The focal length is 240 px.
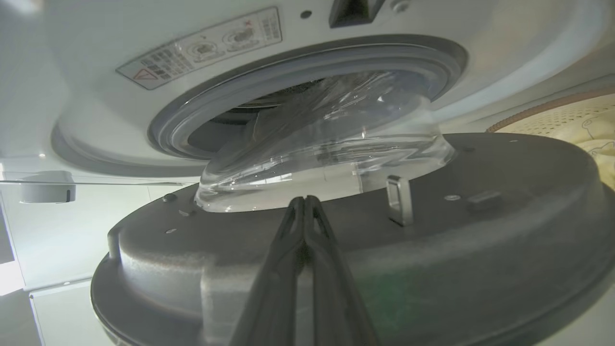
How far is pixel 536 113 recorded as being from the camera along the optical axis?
0.33m

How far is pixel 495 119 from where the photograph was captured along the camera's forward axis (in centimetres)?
38.4

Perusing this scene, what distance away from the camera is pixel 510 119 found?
36.0 centimetres

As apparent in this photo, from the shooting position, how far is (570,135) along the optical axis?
355 mm

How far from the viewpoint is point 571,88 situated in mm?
280

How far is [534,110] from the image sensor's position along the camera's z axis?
327 millimetres

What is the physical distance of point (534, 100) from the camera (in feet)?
1.06

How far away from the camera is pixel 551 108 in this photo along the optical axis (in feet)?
1.02
